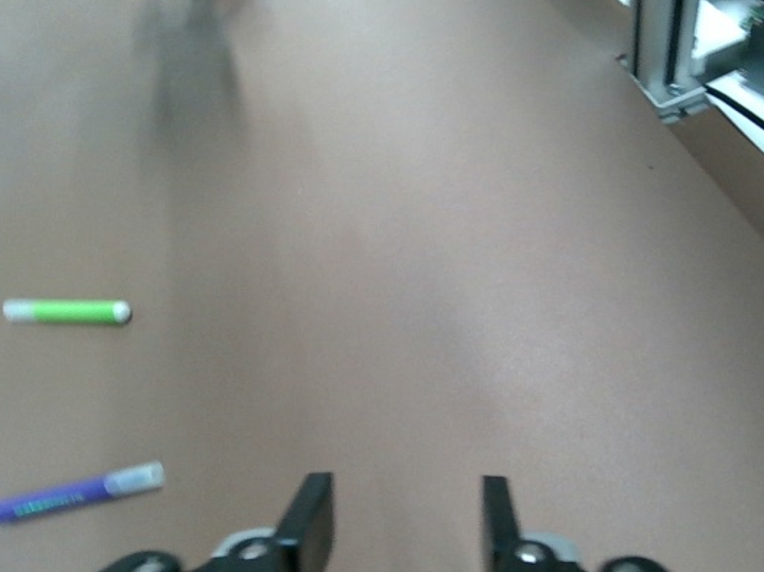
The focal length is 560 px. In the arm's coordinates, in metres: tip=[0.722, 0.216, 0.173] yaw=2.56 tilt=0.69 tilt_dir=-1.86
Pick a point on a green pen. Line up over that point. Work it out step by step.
Green pen: pixel (70, 312)
Spot straight below the gripper: (500, 565)
Gap right in the image: about -0.348 m
Gap up in the image: about 0.204 m
Image right, in the arm's axes = (cos(yaw), sin(yaw)) = (cos(2.56), sin(2.56)) = (-0.836, 0.549)
Image up, in the arm's axes = (-sin(yaw), cos(yaw)) = (-0.549, -0.836)
Move = gap right * image right + gap up * image up = -0.348 * (-0.836, 0.549) + 0.204 * (-0.549, -0.836) = (0.179, -0.362) m
Goal = tip + move = (0.722, 0.216) + (0.179, -0.362) = (0.901, -0.146) m
Length of the move = sqrt(0.179^2 + (-0.362)^2) = 0.404 m
Lined up before moving (within 0.02 m)? 0.404 >= 0.02, so no
